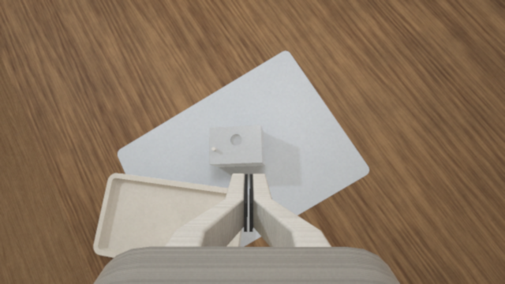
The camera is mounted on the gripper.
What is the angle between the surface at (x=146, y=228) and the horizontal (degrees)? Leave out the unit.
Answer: 0
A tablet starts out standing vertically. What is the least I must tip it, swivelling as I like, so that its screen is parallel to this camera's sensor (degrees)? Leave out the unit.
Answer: 78
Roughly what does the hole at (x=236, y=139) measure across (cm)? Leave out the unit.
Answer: 2
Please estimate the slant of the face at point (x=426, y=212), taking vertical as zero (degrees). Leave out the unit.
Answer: 90
